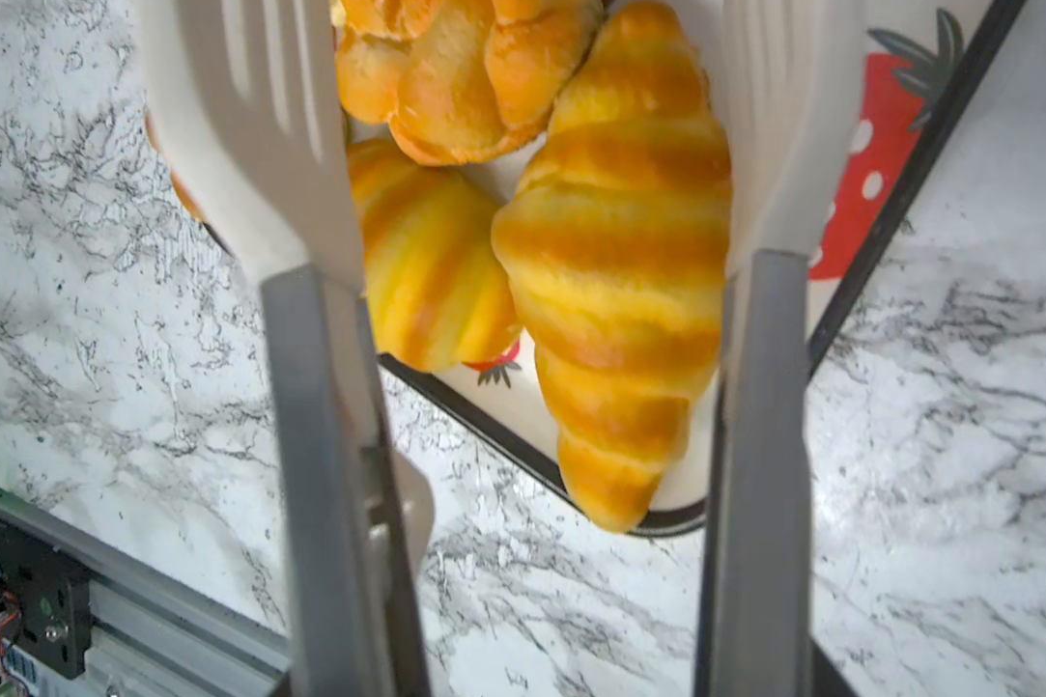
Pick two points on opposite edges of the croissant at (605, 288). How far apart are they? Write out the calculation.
Actual size ≈ 14.6 cm
Edge pixels: (584, 512), (632, 5)
Size in pixels = √((632 - 584)² + (512 - 5)²) = 509 px
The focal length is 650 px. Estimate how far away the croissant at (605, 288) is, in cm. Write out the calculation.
Distance = focal length × actual size / size in pixels = 650 × 14.6 / 509 = 18.6 cm
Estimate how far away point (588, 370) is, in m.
0.183
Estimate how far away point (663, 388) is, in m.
0.184
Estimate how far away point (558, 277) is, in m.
0.178
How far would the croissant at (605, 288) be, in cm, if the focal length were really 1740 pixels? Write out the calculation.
Distance = focal length × actual size / size in pixels = 1740 × 14.6 / 509 = 49.9 cm
